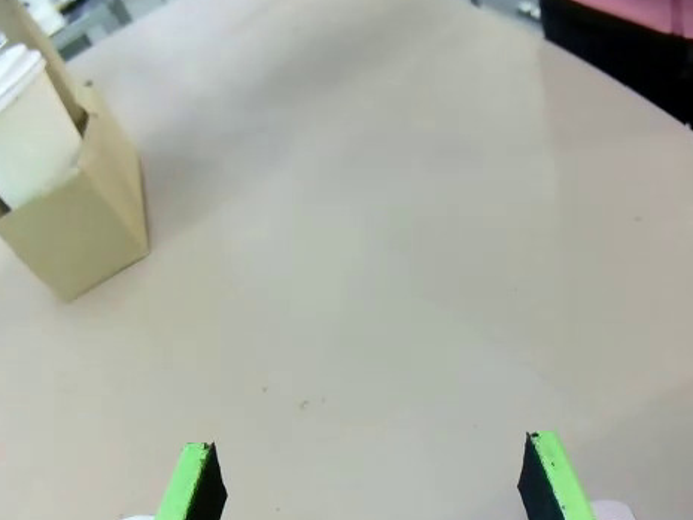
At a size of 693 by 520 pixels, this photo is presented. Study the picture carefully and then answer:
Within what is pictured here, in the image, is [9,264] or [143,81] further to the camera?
[143,81]

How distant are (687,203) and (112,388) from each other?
368 millimetres

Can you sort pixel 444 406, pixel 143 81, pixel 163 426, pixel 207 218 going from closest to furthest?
pixel 444 406
pixel 163 426
pixel 207 218
pixel 143 81

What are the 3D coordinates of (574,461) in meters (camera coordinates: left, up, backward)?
(-0.098, -0.084, -0.205)

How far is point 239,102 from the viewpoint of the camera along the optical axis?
509 mm

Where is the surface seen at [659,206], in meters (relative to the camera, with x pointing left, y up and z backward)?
(-0.183, 0.035, -0.281)

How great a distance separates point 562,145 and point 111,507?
1.157 ft

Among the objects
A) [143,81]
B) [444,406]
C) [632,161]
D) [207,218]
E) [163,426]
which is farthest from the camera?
[143,81]

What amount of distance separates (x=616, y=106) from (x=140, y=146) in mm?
432

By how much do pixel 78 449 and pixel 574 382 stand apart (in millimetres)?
279

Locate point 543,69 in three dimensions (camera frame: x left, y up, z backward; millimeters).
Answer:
(-158, 157, -404)

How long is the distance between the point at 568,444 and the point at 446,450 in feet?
0.179

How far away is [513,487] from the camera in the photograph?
20.6cm

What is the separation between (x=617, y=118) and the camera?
13.41 inches

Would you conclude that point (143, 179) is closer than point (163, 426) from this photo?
No

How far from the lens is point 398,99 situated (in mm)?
426

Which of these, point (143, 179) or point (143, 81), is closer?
point (143, 179)

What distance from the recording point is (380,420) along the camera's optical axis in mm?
246

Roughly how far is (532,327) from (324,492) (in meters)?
0.128

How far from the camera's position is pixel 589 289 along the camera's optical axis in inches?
10.21

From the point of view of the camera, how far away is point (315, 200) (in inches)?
14.52

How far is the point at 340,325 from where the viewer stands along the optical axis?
291 millimetres

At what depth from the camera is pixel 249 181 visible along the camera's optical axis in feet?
1.342
